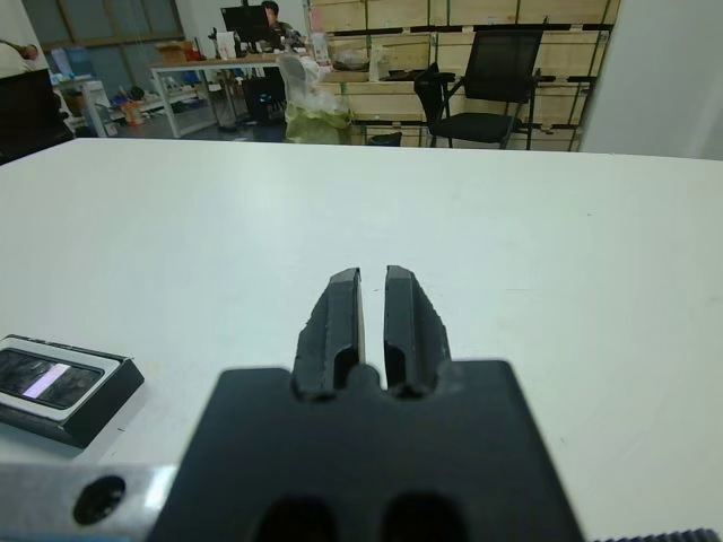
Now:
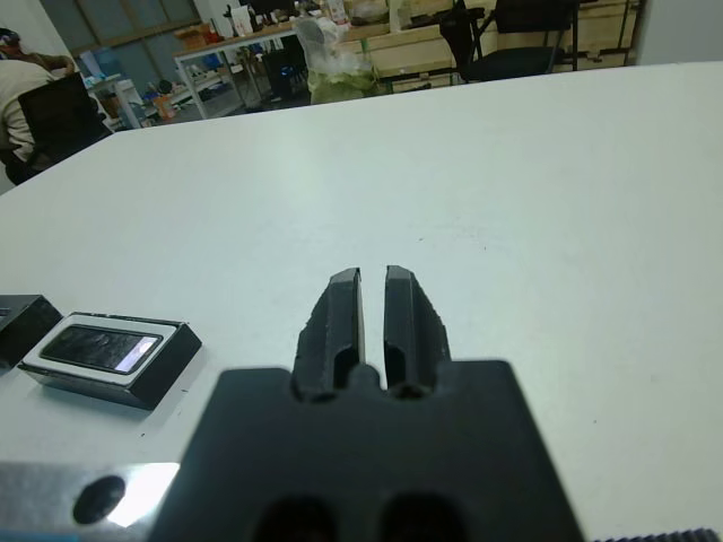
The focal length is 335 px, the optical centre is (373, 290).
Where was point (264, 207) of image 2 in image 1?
[228, 239]
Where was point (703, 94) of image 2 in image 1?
[631, 183]
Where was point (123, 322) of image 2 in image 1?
[63, 351]
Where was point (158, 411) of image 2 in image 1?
[91, 450]
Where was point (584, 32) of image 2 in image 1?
[540, 107]
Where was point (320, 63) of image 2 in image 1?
[299, 98]
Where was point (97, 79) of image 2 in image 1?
[65, 77]
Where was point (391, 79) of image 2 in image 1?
[366, 123]
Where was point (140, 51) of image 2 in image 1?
[116, 55]
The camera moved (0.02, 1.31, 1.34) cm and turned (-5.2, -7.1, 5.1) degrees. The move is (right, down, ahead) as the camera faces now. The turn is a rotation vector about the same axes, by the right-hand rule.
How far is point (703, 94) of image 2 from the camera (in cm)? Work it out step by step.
Same point in image 1: (631, 183)
Lens distortion: too large to triangulate
Depth by eye ≈ 35.0 cm
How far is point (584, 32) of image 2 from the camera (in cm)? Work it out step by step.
Same point in image 1: (540, 107)
Lens distortion: small
Corrected for the turn = (540, 107) rotated by (5.2, 7.1, -5.1) degrees = (587, 31)
Disparity in x = 587 - 584 = 3 px, too small to triangulate
Depth by eye ≈ 196.0 cm
